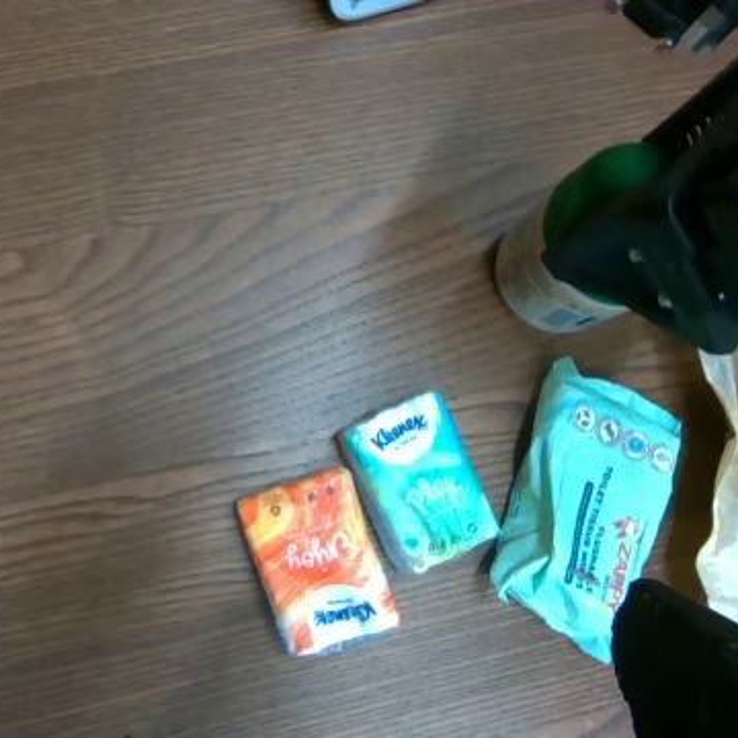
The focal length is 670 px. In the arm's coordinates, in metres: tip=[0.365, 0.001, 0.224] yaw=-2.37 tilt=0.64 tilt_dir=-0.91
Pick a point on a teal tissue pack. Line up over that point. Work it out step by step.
Teal tissue pack: at (404, 449)
Spot straight below the gripper: (260, 527)
Gap right in the image ~ 0.065 m
Gap up in the image ~ 0.034 m
Image right, in the arm's axes = (cos(yaw), sin(yaw)) = (cos(-2.37), sin(-2.37)) = (-0.717, -0.697)
Image up, in the arm's axes = (-sin(yaw), cos(yaw)) = (0.697, -0.717)
Move = gap right * image right + gap up * image up = 0.065 * (-0.717, -0.697) + 0.034 * (0.697, -0.717) = (-0.023, -0.070) m
Target = tip + move = (0.365, 0.001) + (-0.023, -0.070) = (0.342, -0.069) m
Distance to move = sqrt((-0.023)**2 + (-0.070)**2) = 0.074 m
Already lined up (within 0.02 m)? 0.074 >= 0.02, so no
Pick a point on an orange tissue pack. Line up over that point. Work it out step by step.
Orange tissue pack: at (304, 521)
Spot straight below the gripper: (260, 527)
Gap right in the image ~ 0.019 m
Gap up in the image ~ 0.002 m
Image right, in the arm's axes = (cos(yaw), sin(yaw)) = (cos(-2.37), sin(-2.37)) = (-0.717, -0.697)
Image up, in the arm's axes = (-sin(yaw), cos(yaw)) = (0.697, -0.717)
Move = gap right * image right + gap up * image up = 0.019 * (-0.717, -0.697) + 0.002 * (0.697, -0.717) = (-0.012, -0.015) m
Target = tip + move = (0.365, 0.001) + (-0.012, -0.015) = (0.353, -0.014) m
Distance to move = sqrt((-0.012)**2 + (-0.015)**2) = 0.019 m
Already lined up (within 0.02 m)? 0.019 < 0.02, so yes
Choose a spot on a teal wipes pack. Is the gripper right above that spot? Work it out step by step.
Teal wipes pack: at (591, 490)
Spot straight below the gripper: (260, 527)
Gap right in the image ~ 0.156 m
Gap up in the image ~ 0.017 m
Image right, in the arm's axes = (cos(yaw), sin(yaw)) = (cos(-2.37), sin(-2.37)) = (-0.717, -0.697)
Image up, in the arm's axes = (-sin(yaw), cos(yaw)) = (0.697, -0.717)
Move = gap right * image right + gap up * image up = 0.156 * (-0.717, -0.697) + 0.017 * (0.697, -0.717) = (-0.100, -0.121) m
Target = tip + move = (0.365, 0.001) + (-0.100, -0.121) = (0.265, -0.120) m
Distance to move = sqrt((-0.100)**2 + (-0.121)**2) = 0.157 m
Lined up (within 0.02 m)? 0.157 >= 0.02, so no
